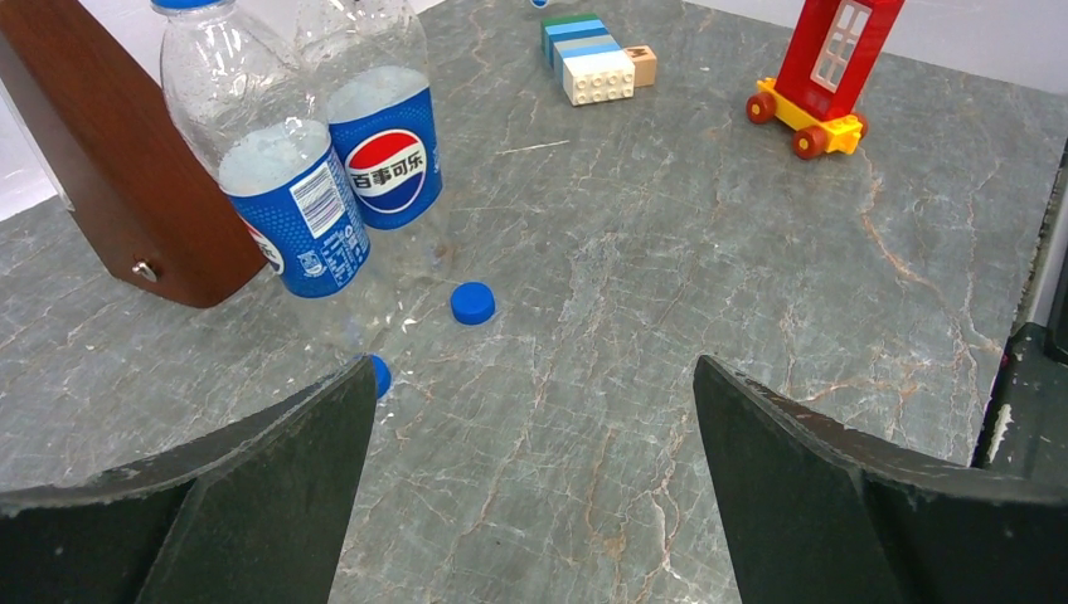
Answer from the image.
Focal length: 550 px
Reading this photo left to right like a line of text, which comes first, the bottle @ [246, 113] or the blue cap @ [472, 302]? the bottle
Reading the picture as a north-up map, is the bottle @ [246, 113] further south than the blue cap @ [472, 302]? no
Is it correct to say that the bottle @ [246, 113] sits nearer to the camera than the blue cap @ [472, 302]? yes
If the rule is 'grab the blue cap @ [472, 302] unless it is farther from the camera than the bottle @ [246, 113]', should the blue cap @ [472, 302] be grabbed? no
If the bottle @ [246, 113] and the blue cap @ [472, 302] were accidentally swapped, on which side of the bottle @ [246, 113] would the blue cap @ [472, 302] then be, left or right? left
